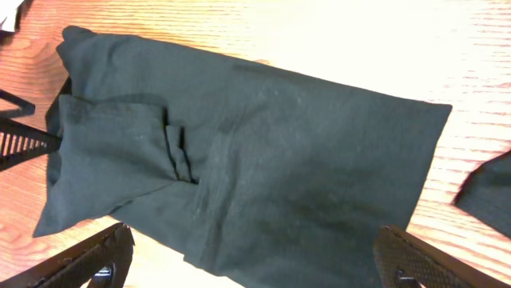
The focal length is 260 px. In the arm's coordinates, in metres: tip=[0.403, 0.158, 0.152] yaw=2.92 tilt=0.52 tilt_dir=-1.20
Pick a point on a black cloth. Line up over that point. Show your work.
Black cloth: at (297, 155)
Going straight down, the gripper lands at: (305, 179)
Offset right in the image ~ -0.008 m
Offset up in the image ~ 0.022 m
Image right, in the arm's axes = (cos(yaw), sin(yaw)) = (cos(2.92), sin(2.92)) = (-0.976, 0.220)
Image up, in the arm's axes = (-sin(yaw), cos(yaw)) = (-0.220, -0.976)
Move = offset right * image right + offset up * image up = -0.008 * (-0.976, 0.220) + 0.022 * (-0.220, -0.976) = (0.003, -0.023) m
Target = tip + move = (0.403, 0.158) + (0.003, -0.023) = (0.406, 0.135) m
Distance to move = sqrt(0.003**2 + (-0.023)**2) = 0.023 m
Lined up before moving (within 0.02 m)? 0.023 >= 0.02, so no
